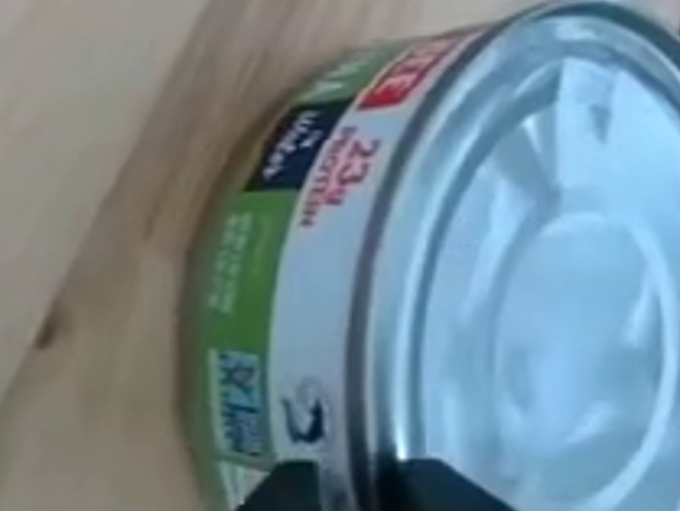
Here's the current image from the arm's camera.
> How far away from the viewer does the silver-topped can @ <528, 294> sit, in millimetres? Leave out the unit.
118
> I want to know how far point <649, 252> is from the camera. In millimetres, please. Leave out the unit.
130
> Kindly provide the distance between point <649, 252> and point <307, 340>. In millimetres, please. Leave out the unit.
47
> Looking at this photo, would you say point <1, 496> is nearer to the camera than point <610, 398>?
yes
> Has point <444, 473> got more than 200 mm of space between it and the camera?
no
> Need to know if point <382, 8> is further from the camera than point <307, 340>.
yes
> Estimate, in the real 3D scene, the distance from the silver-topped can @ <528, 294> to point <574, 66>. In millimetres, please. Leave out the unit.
26
